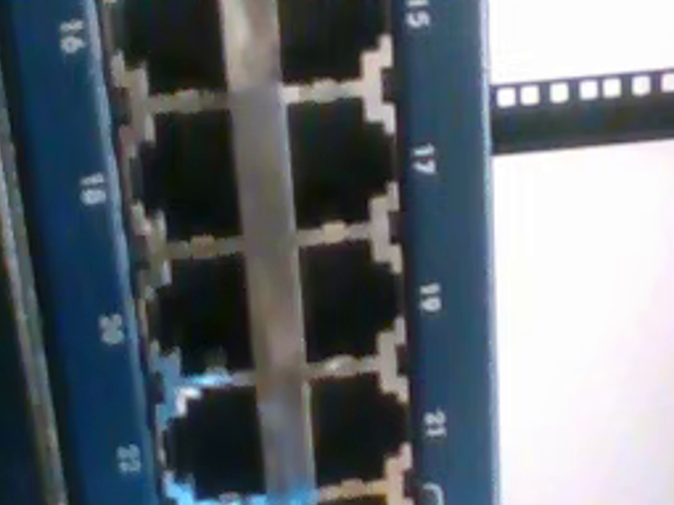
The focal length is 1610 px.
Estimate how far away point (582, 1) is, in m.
2.486
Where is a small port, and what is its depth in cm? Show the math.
Location: (342, 152)
Opposite edges: (335, 102), (347, 221)
Size in pixels = sqrt((347 - 335)^2 + (221 - 102)^2) = 120 px
True size: about 1.1 cm
Depth = focal length * true size / size in pixels = 1610 * 1.1 / 120 = 14.8 cm
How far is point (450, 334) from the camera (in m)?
0.160
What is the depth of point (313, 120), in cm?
15.0
